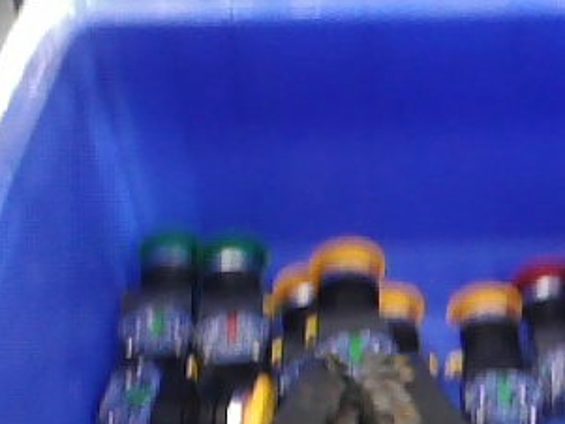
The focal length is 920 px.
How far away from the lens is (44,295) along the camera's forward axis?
0.366 m

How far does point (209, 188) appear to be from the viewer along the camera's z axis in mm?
488

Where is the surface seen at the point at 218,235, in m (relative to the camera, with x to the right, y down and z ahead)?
(-0.035, 0.013, 0.512)

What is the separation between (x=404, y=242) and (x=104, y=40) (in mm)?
198

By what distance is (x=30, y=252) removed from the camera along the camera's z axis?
13.96 inches

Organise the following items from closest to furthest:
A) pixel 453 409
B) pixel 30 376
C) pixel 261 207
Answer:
pixel 453 409 → pixel 30 376 → pixel 261 207

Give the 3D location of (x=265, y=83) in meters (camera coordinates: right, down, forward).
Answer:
(-0.008, -0.062, 0.442)

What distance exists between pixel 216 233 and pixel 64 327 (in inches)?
5.43

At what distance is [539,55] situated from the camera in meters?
0.426

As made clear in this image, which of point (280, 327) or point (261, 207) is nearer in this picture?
point (280, 327)

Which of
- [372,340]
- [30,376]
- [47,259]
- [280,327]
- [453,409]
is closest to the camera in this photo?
[453,409]

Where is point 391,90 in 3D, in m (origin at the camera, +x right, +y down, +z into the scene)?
(0.053, -0.059, 0.442)

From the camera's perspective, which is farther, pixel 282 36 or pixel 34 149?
pixel 282 36

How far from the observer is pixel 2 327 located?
32.5 centimetres

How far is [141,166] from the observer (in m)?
0.478

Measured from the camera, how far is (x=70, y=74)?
0.411 meters

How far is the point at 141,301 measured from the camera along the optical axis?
46.4 centimetres

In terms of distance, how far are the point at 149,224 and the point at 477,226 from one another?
0.588 ft

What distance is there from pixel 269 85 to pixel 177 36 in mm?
49

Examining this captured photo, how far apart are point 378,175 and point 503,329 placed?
10.3 cm

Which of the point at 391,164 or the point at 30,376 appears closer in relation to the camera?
the point at 30,376

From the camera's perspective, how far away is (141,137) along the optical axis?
0.466 meters

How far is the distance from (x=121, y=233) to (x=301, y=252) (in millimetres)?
101
